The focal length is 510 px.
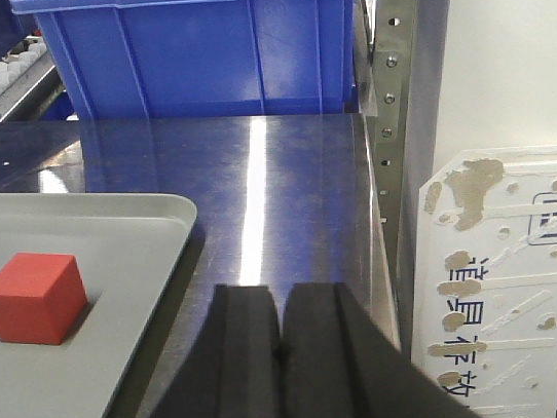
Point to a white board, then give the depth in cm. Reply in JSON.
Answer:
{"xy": [512, 279], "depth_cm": 88.8}

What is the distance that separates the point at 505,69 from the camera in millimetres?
702

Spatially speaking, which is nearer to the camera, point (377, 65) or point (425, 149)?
point (377, 65)

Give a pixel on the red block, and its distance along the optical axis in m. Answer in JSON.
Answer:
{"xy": [33, 299], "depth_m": 0.266}

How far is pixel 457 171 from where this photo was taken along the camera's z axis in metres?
0.787

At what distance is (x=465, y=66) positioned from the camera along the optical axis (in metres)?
0.699

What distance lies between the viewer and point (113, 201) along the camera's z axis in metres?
0.389

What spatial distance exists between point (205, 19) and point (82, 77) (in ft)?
0.514

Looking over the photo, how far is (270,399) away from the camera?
8.0cm

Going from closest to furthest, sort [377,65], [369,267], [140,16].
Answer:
[369,267] → [140,16] → [377,65]

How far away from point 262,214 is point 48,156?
25.3cm

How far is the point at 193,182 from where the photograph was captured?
0.434 meters

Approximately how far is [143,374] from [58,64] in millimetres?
398

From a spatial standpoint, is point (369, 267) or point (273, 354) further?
point (369, 267)

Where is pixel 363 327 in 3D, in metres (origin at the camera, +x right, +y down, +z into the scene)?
(0.016, 0.022, 0.097)

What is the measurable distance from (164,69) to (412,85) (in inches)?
16.96

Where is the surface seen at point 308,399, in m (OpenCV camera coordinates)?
(0.005, 0.029, 0.081)

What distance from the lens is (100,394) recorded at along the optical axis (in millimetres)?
257

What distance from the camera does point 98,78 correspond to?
55.0cm
